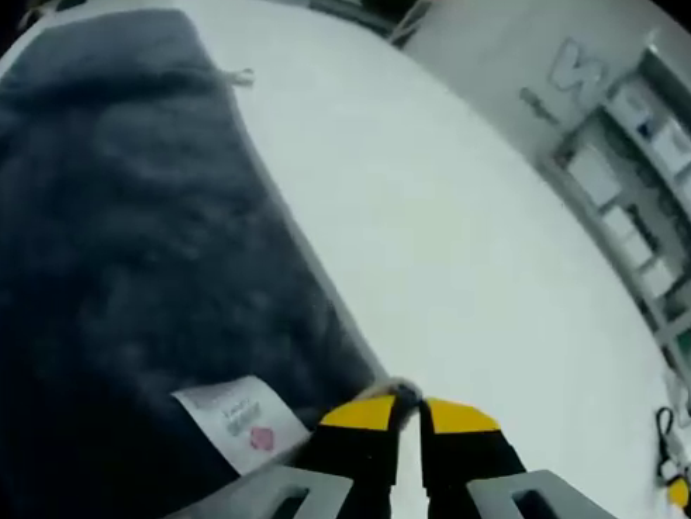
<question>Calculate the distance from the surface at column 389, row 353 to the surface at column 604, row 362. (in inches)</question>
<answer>12.6 in</answer>
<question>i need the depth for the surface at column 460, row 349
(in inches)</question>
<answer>6.8 in</answer>
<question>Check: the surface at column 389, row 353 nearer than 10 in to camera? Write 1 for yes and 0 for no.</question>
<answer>1</answer>
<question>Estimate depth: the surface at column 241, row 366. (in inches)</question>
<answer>4.5 in</answer>
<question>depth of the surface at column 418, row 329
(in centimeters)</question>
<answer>16.9 cm</answer>
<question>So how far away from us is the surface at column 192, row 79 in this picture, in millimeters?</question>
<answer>222 mm</answer>
